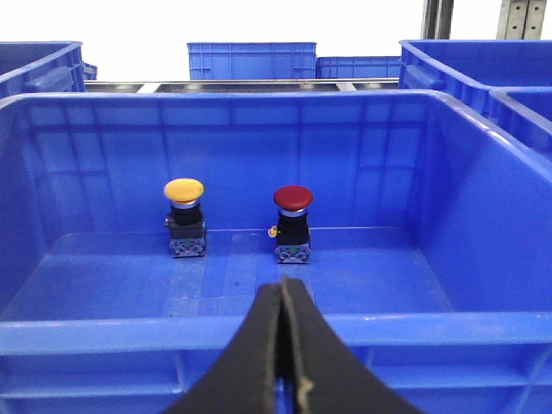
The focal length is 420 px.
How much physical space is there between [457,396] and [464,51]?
614 mm

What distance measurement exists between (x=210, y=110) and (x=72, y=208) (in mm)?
183

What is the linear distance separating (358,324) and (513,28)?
3.890ft

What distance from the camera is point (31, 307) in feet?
1.205

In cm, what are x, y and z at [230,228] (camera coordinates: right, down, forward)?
(-5.4, 3.3, 46.3)

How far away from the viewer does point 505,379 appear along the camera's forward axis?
0.509 ft

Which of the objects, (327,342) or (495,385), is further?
(495,385)

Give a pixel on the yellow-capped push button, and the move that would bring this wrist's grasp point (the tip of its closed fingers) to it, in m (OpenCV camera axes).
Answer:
(185, 191), offset (-0.090, -0.039, 0.282)

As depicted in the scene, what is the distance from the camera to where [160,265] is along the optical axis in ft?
1.370

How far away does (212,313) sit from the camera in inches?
14.21

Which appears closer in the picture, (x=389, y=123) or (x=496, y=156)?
(x=496, y=156)

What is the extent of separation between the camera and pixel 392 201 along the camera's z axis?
0.452 meters

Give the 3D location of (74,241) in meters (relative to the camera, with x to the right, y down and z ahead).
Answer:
(-0.216, 0.046, 0.448)

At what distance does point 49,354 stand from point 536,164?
27.7 centimetres

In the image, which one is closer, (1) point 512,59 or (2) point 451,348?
(2) point 451,348

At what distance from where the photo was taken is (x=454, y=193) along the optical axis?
363mm

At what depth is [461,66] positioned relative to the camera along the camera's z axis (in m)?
0.664

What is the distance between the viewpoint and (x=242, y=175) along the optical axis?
43.5 centimetres
